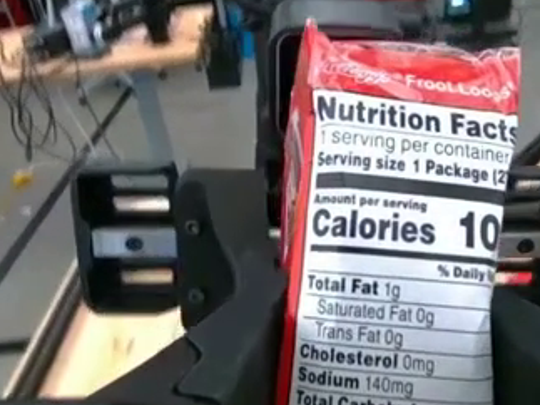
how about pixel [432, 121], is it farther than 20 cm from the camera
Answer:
no
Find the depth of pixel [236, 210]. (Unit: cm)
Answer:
Approximately 16.9 cm.
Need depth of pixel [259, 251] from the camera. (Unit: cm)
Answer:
I'd say 15.4 cm.
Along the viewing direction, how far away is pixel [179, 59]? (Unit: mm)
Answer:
Pixel [179, 59] sits about 1907 mm away.
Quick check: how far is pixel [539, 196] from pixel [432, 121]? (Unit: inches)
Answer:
My estimate is 5.5 in.
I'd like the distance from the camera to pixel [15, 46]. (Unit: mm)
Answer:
2103 mm or so.
